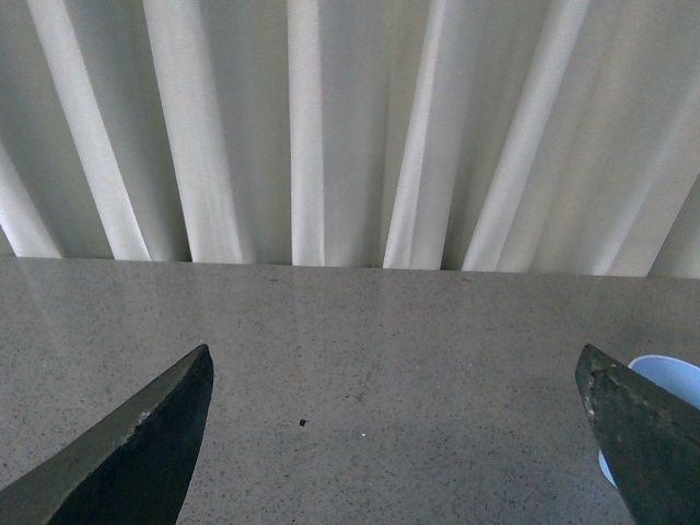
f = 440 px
<question>After a 7 cm push forward along its pointing axis, is the end effector still shy of the cup? Return a boolean.</question>
<answer>true</answer>
<question>To center the cup on the gripper's axis, what sideways and vertical motion is required? Report lengths in cm. Roughly is fine. Answer in a sentence.</question>
<answer>Centering the claw on the cup means moving it 25 cm to the right and 18 cm down.</answer>
